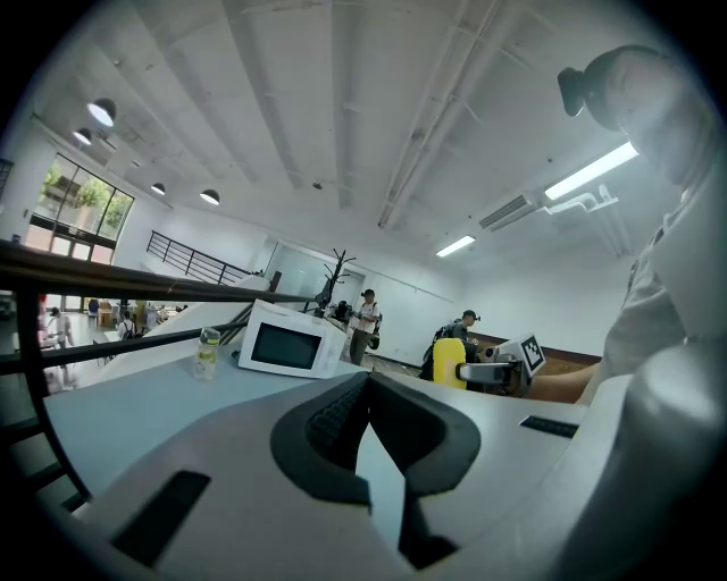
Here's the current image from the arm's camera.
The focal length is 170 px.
From the camera's point of view, which is nearer: the point at [448, 363] or point [443, 207]?
The point at [448, 363].

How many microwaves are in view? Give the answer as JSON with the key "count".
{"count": 1}

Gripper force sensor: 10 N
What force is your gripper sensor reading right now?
10 N

What distance is there between point [419, 176] and the point at [448, 363]? No need to be exact. Say it as you would aloud.
Ten feet.

distance from camera to point [269, 263]? No need to be exact. Say it as you would aloud.
Eighteen feet.

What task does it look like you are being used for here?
It seems to be a demonstration of handling objects on a tabletop with hand-held grippers.

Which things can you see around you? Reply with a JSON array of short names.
["microwave", "glass jar", "table", "black railing", "coat rack", "people", "ceiling lights", "windows", "yellow object", "gripper jaws"]

